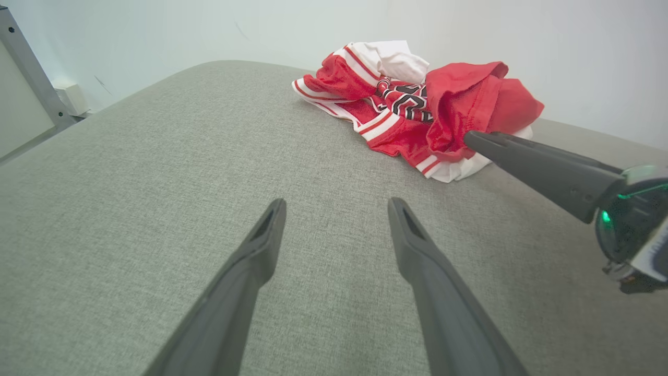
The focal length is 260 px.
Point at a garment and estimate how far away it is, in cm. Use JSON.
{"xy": [414, 108], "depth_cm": 25.3}
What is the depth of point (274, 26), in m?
0.531
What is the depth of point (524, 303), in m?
0.164
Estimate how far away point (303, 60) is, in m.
0.565
